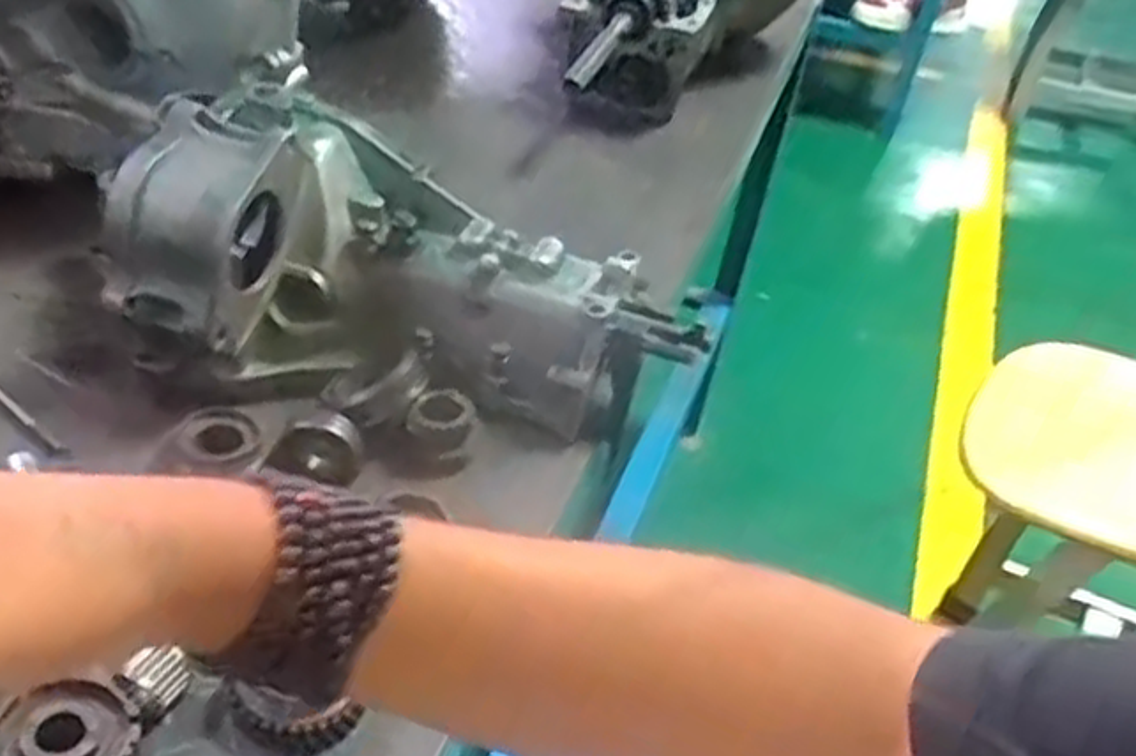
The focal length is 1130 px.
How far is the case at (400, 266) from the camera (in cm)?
74.1
